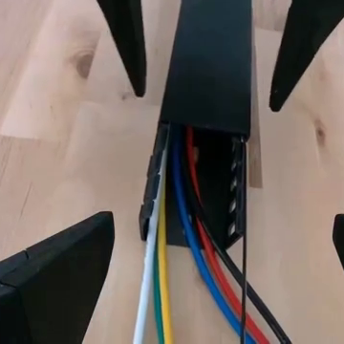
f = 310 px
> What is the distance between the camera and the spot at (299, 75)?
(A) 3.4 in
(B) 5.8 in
(B)
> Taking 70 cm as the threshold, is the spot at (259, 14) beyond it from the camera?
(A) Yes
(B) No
(B)
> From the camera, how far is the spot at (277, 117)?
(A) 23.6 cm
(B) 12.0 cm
(A)
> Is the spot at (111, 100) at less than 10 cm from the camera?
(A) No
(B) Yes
(A)
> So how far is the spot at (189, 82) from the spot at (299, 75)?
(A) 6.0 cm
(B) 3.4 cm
(A)
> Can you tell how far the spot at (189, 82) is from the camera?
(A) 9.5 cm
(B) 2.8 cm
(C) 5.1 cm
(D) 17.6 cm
(D)
